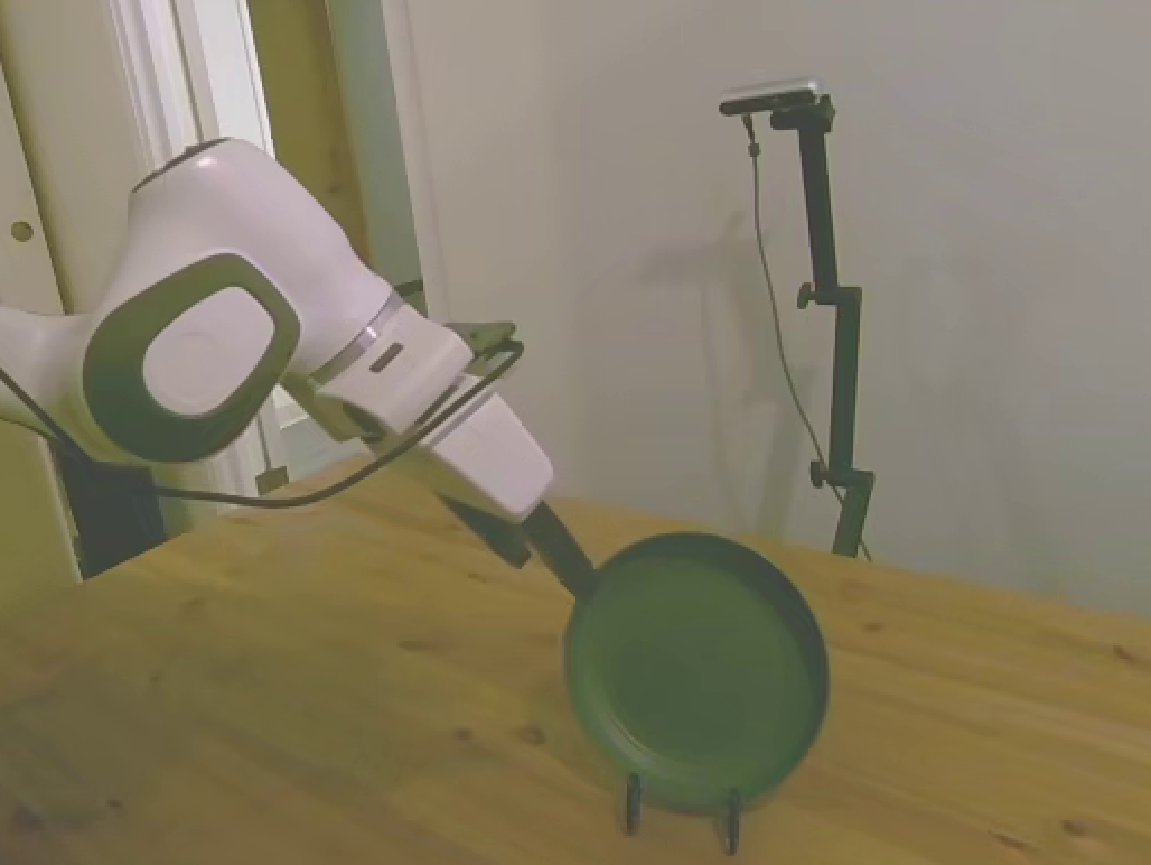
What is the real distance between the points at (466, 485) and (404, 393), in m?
0.078
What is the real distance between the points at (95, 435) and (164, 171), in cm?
14.2
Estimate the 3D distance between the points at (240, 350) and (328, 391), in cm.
7.0
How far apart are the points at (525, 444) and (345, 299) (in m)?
0.128
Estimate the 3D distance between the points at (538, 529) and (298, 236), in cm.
22.1
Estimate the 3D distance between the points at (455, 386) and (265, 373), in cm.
10.0
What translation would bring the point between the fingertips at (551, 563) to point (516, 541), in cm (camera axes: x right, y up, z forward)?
-2.3, 0.8, 3.3
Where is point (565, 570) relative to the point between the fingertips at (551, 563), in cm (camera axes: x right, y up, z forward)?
0.4, 0.9, -5.4
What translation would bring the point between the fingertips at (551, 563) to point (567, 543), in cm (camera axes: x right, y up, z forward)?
0.5, 2.6, -5.7
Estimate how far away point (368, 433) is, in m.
0.534
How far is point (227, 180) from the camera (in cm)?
46.2
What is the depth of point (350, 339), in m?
0.496
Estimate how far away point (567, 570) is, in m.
0.548
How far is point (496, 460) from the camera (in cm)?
46.9
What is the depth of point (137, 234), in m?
0.455
